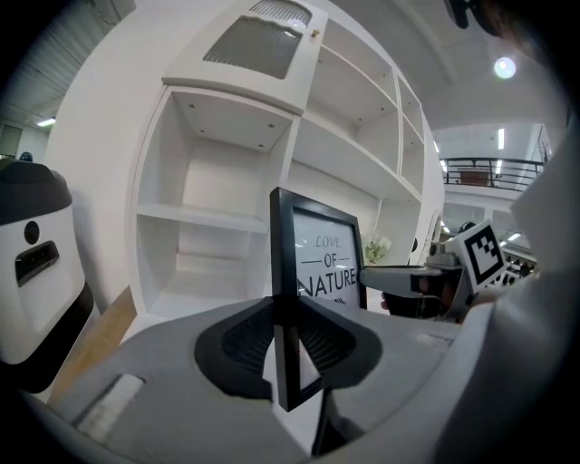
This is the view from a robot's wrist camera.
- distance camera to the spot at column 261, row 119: 0.25 meters.
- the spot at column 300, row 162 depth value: 0.52 meters.
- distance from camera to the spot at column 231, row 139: 0.37 meters.
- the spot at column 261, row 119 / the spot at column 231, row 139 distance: 0.17 meters.
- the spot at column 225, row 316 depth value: 0.07 meters.
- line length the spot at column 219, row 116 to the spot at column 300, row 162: 0.35 meters.
